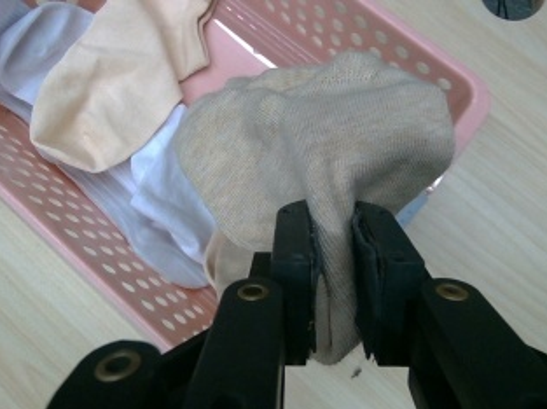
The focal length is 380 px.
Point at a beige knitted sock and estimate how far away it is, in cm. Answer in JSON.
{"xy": [109, 91], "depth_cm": 26.9}
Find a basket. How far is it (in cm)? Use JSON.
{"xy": [264, 32], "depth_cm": 29.0}
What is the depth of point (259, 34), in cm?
29.0
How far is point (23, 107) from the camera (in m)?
0.29
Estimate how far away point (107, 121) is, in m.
0.26
